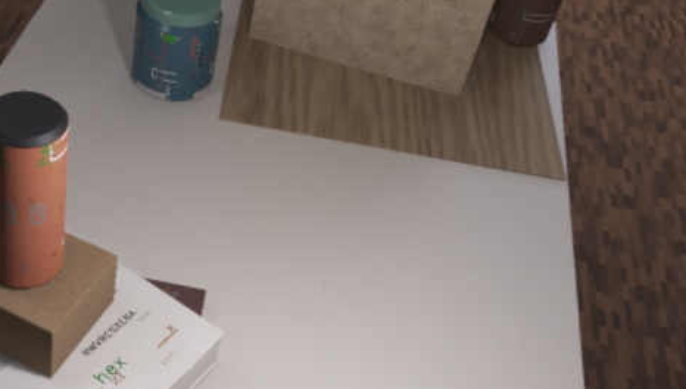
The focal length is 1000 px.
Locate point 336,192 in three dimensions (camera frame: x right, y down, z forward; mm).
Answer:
(-7, -2, 966)

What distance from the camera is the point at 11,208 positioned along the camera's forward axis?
2.007 feet

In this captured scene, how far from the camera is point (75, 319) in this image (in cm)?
67.8

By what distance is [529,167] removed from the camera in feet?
3.455

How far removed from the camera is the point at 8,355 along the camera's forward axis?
2.242 ft

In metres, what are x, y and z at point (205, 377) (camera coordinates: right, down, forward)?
(-0.107, 0.142, 0.776)

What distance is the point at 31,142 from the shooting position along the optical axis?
22.88 inches

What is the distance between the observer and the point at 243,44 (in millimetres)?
1109

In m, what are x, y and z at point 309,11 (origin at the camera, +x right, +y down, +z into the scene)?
(-0.036, -0.199, 1.085)

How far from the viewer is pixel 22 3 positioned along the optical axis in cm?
223.7

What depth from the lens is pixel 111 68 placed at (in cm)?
103.3

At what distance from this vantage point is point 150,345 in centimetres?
71.9
